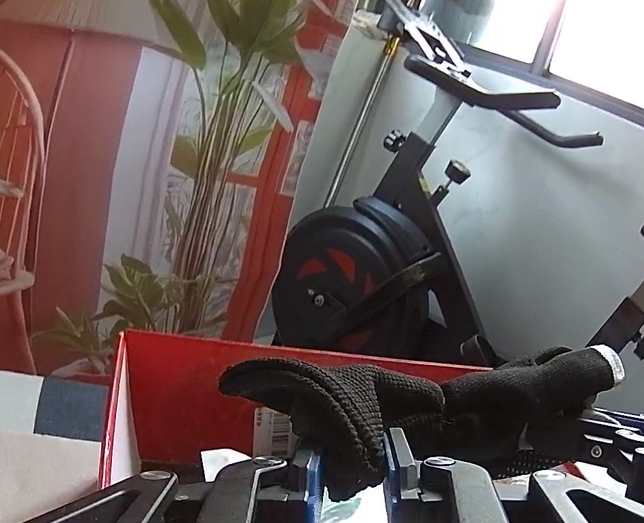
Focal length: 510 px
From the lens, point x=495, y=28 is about 140 cm away.
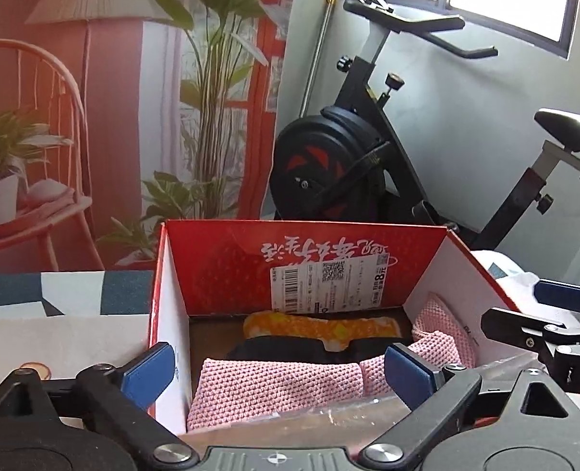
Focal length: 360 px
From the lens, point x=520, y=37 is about 85 cm away.
